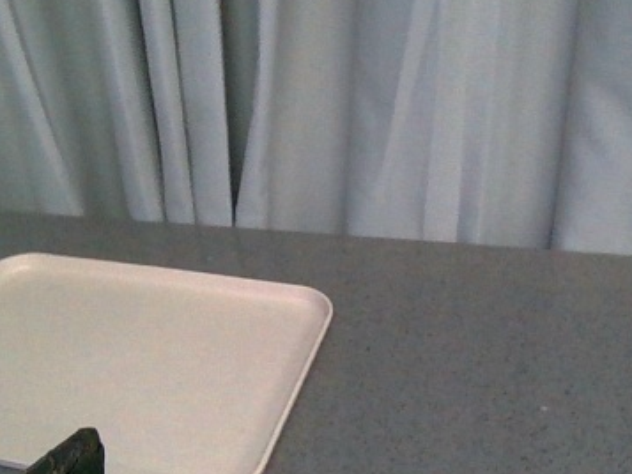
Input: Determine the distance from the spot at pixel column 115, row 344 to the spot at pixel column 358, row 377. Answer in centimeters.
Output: I'd say 18.9 centimeters.
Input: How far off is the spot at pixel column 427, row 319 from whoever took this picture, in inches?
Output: I'd estimate 22.0 inches.
